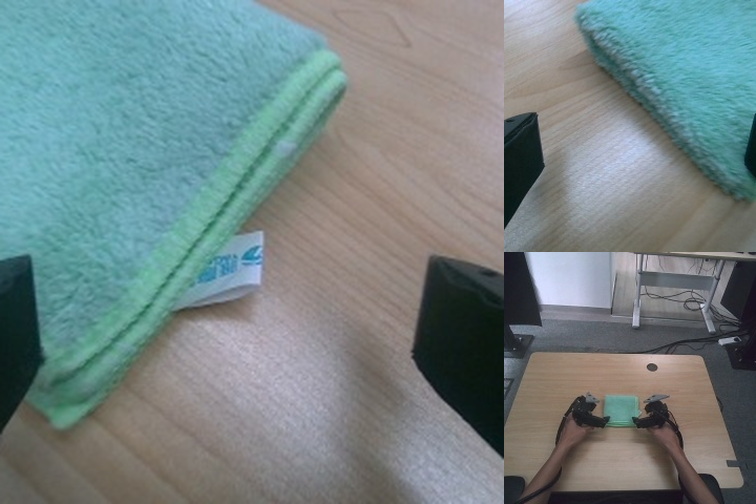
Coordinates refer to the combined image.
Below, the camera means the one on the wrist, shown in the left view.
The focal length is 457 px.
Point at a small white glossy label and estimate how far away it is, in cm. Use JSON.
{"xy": [229, 271], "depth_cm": 11.7}
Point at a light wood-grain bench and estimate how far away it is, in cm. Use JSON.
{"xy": [414, 126], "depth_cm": 14.7}
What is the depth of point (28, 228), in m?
0.11
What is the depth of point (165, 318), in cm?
11.2
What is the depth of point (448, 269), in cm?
8.3
